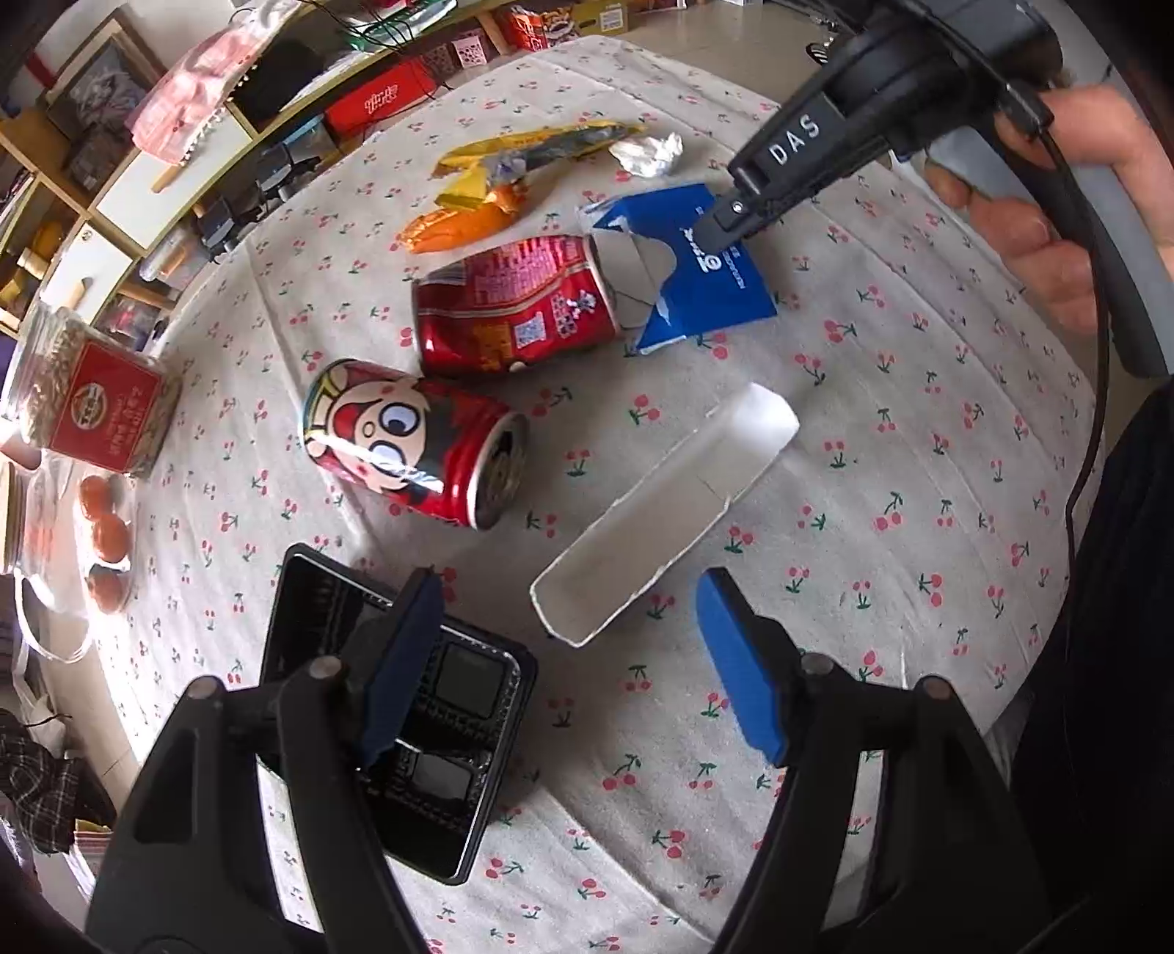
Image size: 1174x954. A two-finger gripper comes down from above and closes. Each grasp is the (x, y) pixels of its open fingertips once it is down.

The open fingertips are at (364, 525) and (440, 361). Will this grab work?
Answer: No

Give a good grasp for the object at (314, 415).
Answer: [[388, 524], [496, 387]]

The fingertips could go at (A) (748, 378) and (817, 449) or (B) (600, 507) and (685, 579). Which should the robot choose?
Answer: B

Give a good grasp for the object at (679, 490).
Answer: [[621, 467], [715, 564]]

